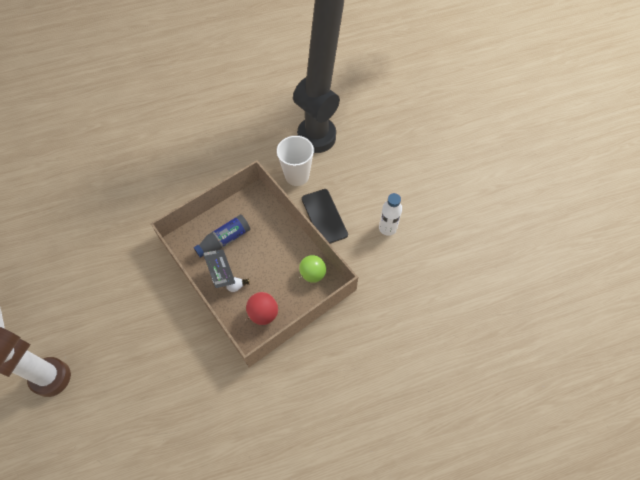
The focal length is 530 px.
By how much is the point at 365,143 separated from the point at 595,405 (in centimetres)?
82.6

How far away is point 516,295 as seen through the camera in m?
1.217

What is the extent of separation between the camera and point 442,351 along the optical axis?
115.6cm

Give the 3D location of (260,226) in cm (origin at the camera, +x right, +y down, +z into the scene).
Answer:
(-14.8, -3.3, 130.3)

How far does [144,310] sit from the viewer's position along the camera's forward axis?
3.952 ft

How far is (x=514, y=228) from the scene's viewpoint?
130.0 cm

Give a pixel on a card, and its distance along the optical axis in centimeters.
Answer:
(219, 268), 118.8 centimeters

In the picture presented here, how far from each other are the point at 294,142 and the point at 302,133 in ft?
0.307

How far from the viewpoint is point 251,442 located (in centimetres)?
107.0

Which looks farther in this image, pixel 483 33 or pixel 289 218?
pixel 483 33

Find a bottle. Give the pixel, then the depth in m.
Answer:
(223,235), 1.243 m

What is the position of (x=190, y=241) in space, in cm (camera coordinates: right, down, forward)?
(-31.6, 0.4, 128.4)

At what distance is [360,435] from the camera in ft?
3.527

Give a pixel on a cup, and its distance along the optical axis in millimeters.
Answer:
[295, 155], 1354 millimeters

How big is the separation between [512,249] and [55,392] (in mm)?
1076

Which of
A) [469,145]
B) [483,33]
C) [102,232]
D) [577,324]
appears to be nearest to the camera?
[577,324]

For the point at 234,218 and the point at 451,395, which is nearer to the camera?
the point at 451,395

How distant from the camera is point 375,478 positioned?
1.037m

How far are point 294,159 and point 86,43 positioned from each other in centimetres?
80.0

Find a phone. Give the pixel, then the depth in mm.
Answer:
(325, 215), 1311 mm

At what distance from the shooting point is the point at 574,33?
1622 mm
